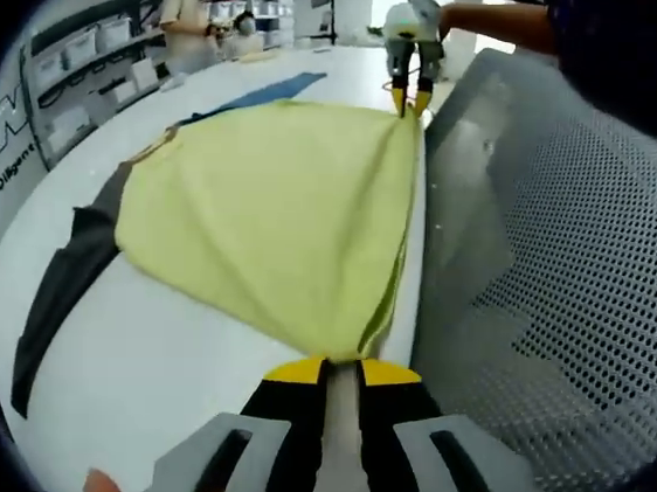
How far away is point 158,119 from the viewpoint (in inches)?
17.20

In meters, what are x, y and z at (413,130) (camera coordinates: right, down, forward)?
(0.115, -0.161, 0.303)

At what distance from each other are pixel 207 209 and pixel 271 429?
193 mm

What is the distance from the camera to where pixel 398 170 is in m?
0.239

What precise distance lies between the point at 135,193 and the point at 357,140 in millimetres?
280

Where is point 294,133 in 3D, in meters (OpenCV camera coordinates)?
(-0.045, -0.143, 0.294)

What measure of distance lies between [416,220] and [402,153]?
0.109 meters

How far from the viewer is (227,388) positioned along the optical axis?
0.372ft

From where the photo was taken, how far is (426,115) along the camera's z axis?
1.193 ft

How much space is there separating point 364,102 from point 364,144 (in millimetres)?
183

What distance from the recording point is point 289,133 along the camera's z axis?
29.5 centimetres

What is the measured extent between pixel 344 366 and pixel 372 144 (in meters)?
0.245

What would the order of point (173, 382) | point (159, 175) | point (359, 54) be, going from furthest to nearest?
1. point (359, 54)
2. point (159, 175)
3. point (173, 382)

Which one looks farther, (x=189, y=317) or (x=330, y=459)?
(x=189, y=317)

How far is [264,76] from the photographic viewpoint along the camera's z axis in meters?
0.609

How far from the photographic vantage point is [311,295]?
0.494 feet

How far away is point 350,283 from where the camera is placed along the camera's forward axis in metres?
0.157

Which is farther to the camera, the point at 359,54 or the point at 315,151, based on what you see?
the point at 359,54

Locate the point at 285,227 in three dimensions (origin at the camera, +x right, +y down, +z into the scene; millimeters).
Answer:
(-32, -14, 187)

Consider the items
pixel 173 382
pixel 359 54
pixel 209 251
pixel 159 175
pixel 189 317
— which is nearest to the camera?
pixel 173 382

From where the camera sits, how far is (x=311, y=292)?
0.498ft

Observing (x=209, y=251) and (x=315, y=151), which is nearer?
(x=209, y=251)

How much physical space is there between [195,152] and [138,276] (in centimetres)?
18.5
